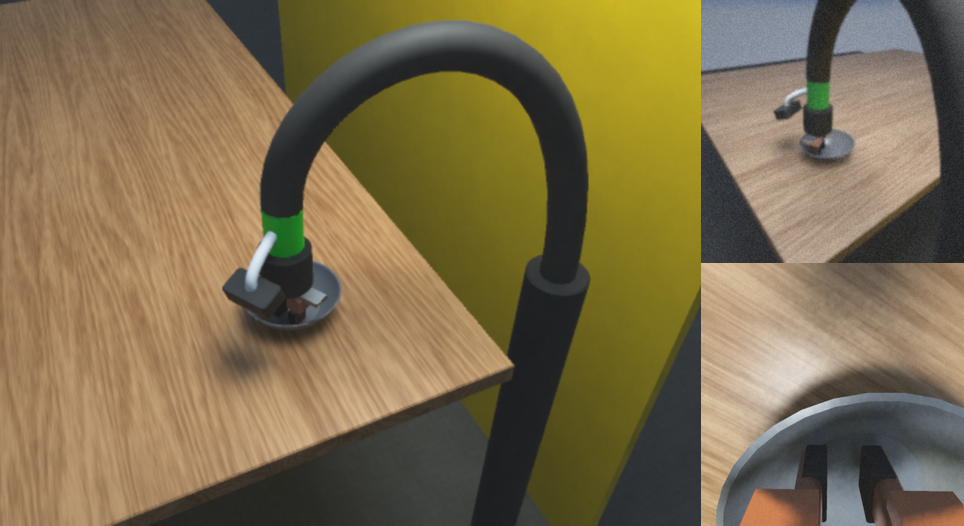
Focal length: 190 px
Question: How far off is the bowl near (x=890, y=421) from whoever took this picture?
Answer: 95 mm.

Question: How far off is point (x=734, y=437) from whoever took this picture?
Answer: 107 mm.

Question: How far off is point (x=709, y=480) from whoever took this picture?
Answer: 115 mm.

